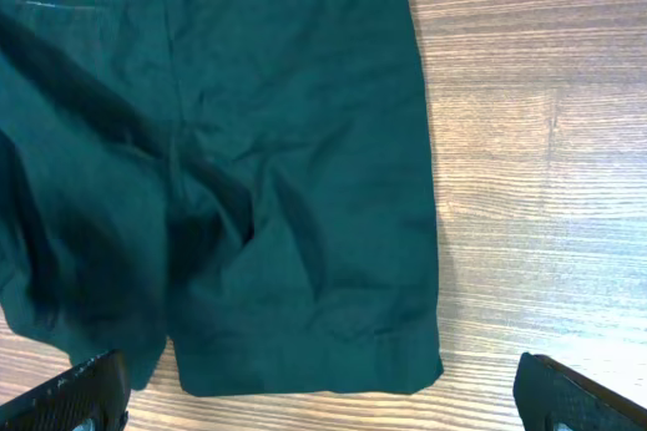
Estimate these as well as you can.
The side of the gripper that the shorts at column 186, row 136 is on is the left.
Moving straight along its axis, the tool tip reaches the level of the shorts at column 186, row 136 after 12.4 in.
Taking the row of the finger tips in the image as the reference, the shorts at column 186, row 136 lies above it.
